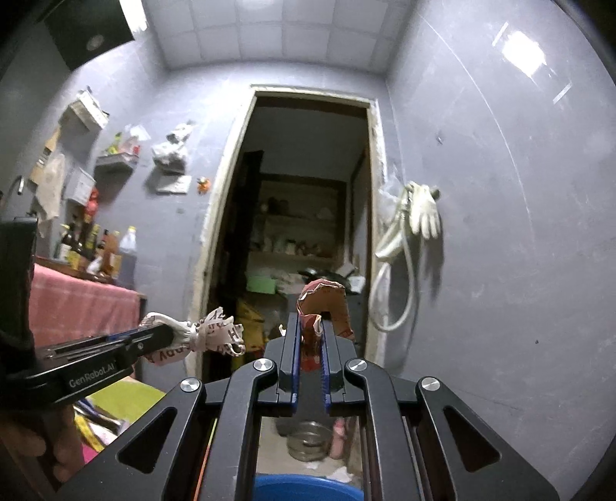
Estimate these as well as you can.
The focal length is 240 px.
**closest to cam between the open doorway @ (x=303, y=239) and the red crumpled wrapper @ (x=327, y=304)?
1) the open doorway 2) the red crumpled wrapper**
2) the red crumpled wrapper

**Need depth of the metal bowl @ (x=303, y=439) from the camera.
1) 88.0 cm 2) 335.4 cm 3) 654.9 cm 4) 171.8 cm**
1) 88.0 cm

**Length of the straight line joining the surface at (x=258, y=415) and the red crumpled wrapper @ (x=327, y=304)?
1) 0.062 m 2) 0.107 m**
1) 0.062 m

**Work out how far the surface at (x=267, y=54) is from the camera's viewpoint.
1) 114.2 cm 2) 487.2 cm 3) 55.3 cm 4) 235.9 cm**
1) 114.2 cm

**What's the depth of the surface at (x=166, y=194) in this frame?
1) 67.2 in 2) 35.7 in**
2) 35.7 in

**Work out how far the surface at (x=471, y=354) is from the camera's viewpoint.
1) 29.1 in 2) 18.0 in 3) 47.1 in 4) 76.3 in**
2) 18.0 in

